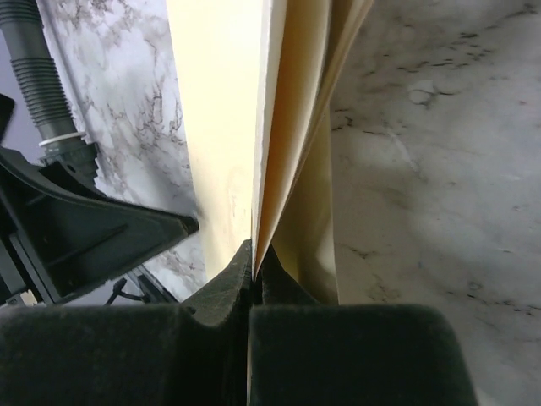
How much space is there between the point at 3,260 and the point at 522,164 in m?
0.249

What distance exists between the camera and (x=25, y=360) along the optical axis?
3.1cm

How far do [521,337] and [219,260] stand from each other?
7.11 inches

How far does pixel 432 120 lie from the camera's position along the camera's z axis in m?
0.089

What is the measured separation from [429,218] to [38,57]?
18.80 inches

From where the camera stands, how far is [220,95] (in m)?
0.166

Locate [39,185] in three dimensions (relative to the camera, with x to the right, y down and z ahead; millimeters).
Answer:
(-138, -12, 194)

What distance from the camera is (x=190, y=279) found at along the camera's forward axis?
31.5 cm

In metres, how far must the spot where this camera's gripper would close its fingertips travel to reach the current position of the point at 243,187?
0.041

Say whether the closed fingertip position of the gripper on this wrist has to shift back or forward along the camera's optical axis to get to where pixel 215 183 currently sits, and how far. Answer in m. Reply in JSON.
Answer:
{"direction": "forward", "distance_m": 0.054}

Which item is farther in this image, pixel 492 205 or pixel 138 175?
pixel 138 175

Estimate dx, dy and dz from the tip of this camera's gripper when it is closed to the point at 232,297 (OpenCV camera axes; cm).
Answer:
(-0.4, 0.4, -6.5)

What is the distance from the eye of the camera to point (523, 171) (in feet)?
0.251

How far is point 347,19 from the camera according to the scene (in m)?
0.090

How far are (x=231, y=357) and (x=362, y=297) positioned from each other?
0.090 metres

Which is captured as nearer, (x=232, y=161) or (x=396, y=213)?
(x=396, y=213)

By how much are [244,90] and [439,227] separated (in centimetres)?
9.8

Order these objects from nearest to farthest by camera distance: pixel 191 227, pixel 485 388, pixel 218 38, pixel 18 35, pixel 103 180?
pixel 485 388
pixel 218 38
pixel 191 227
pixel 18 35
pixel 103 180

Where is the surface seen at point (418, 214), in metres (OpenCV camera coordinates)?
(0.045, 0.003, 0.102)

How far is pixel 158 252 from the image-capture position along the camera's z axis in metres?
0.210

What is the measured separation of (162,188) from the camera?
28.6cm

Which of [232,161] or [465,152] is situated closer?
[465,152]

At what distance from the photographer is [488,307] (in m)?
0.094

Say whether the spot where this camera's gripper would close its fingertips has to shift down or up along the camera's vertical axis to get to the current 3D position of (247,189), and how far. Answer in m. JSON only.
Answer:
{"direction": "up", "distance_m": 0.028}

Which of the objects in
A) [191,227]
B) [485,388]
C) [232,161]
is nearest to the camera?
[485,388]

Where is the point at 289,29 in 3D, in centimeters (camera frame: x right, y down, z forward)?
(0.4, -4.7, 8.8)

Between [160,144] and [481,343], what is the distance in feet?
0.769
